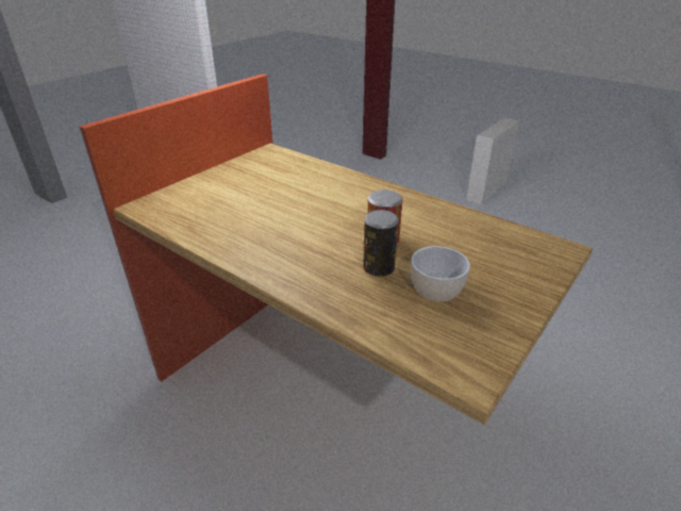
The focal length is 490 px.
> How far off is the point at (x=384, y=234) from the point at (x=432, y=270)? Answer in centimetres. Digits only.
14.1
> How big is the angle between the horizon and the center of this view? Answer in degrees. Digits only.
34
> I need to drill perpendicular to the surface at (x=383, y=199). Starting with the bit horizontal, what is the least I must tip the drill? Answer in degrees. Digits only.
88
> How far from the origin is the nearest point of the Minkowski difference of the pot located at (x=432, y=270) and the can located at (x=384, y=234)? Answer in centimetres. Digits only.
3.9
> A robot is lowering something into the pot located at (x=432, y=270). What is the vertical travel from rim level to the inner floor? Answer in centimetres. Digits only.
5.6
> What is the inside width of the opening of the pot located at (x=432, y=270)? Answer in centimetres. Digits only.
10.3
